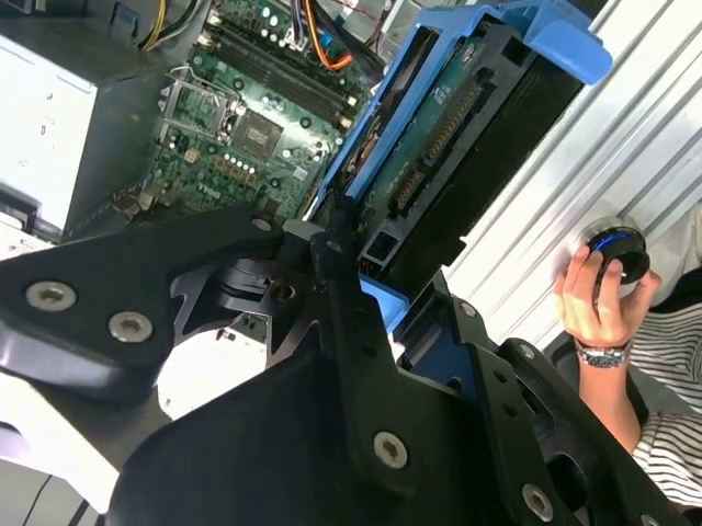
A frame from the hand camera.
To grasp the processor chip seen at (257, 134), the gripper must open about 0.043 m.
